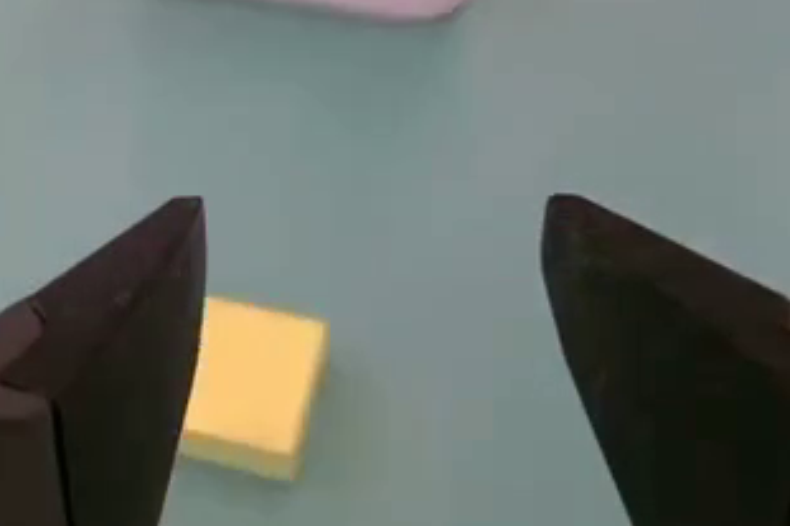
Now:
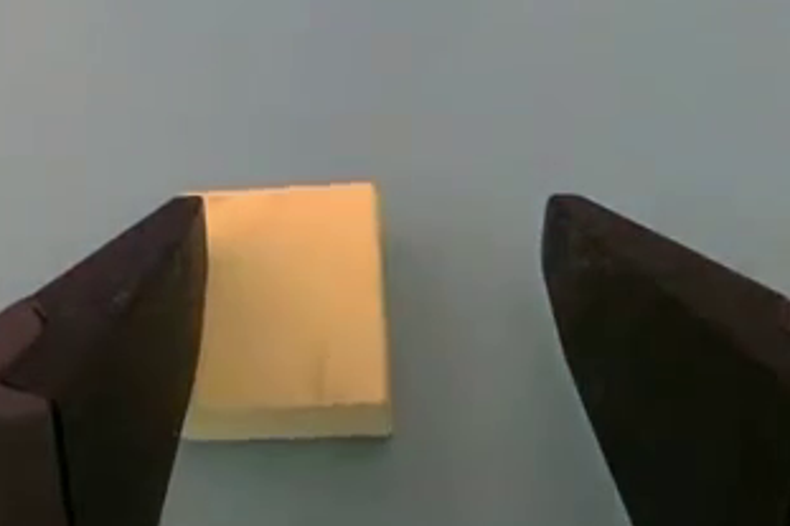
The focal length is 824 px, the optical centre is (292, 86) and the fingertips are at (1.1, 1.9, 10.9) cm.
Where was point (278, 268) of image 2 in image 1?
[236, 359]
